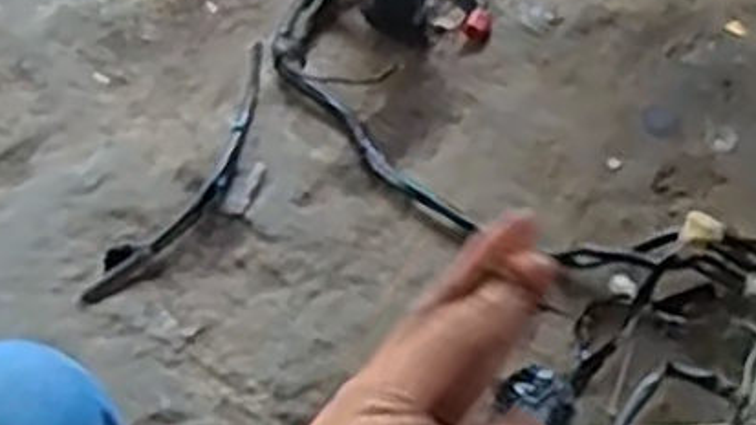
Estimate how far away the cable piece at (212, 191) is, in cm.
100.9
